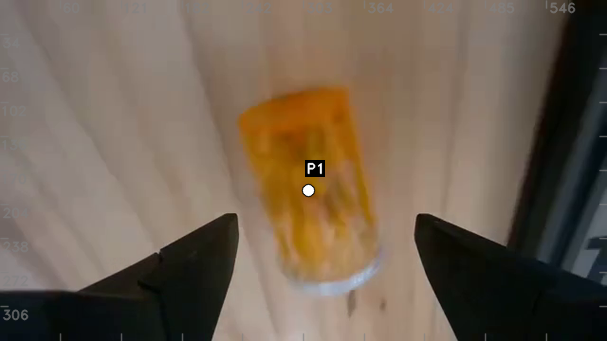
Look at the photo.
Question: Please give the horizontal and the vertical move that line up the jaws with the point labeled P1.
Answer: left 0.007 m, up 0.003 m

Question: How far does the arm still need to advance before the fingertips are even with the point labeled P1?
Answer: approx. 0.023 m

